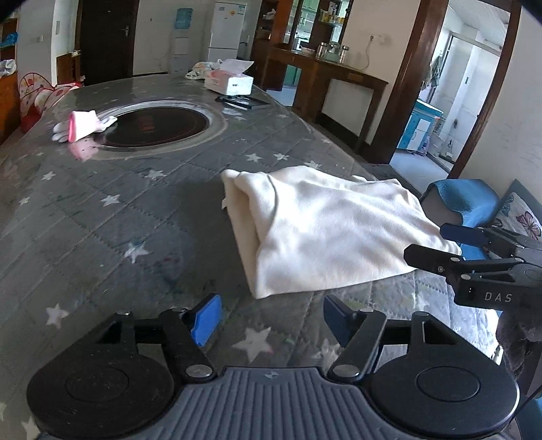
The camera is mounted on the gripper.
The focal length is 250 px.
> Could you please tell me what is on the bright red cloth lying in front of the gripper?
The cloth in front of the gripper is actually white rather than bright red, and nothing is resting on it.
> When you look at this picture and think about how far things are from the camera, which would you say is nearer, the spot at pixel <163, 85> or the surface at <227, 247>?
surface at <227, 247>
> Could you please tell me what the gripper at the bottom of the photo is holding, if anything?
The gripper at the bottom isn't holding anything; its fingers are open and empty.
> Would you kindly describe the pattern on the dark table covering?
It has a pattern of light-coloured stars scattered over a dark grey background.
